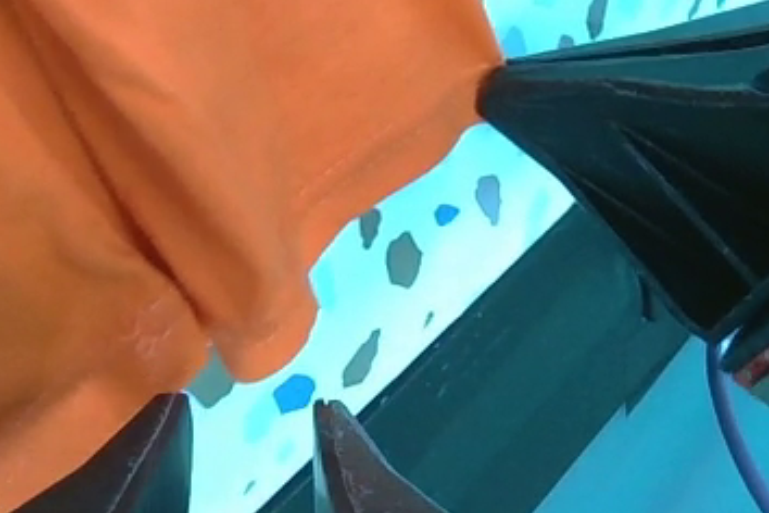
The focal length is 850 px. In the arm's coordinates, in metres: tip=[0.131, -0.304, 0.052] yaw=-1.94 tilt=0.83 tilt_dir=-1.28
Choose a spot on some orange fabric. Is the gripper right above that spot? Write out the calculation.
Orange fabric: pixel (9, 57)
Spot straight below the gripper: (145, 346)
Offset right in the picture ≈ -0.019 m
Offset up in the picture ≈ 0.058 m
Picture right, in the arm's axes = (cos(yaw), sin(yaw)) = (cos(-1.94), sin(-1.94)) = (-0.361, -0.933)
Picture up, in the arm's axes = (-sin(yaw), cos(yaw)) = (0.933, -0.361)
Move = offset right × picture right + offset up × picture up = -0.019 × (-0.361, -0.933) + 0.058 × (0.933, -0.361) = (0.061, -0.003) m
Target = tip + move = (0.131, -0.304) + (0.061, -0.003) = (0.192, -0.307) m
Distance to move = √(0.061² + (-0.003)²) = 0.061 m
Lined up (within 0.02 m)? 0.061 ≥ 0.02, so no
